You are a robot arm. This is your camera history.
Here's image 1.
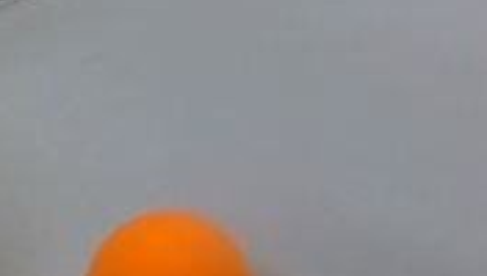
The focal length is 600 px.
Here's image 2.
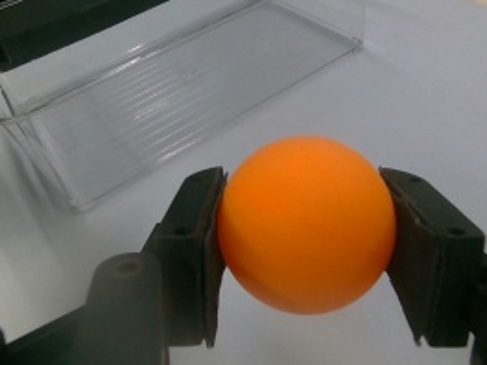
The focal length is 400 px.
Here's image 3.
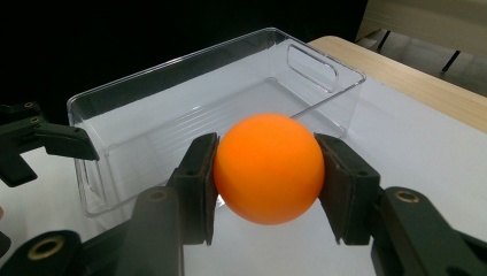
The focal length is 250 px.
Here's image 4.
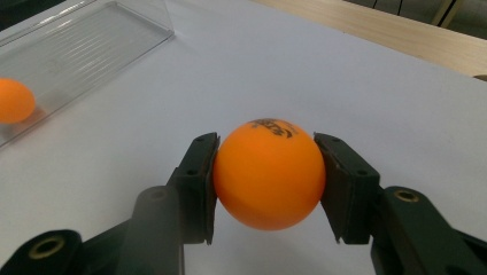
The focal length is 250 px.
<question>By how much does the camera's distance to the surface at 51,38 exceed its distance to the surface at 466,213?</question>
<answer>17.0cm</answer>
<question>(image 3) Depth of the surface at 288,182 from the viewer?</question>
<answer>7.4cm</answer>
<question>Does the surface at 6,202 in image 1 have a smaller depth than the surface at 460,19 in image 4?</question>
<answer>yes</answer>
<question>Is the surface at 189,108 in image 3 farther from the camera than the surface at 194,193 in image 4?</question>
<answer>yes</answer>
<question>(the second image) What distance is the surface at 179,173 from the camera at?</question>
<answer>26.4cm</answer>
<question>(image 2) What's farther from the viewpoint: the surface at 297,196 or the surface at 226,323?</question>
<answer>the surface at 226,323</answer>
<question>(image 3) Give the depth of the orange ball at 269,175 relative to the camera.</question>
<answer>7.3cm</answer>
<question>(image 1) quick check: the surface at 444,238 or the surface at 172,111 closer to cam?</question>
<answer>the surface at 444,238</answer>
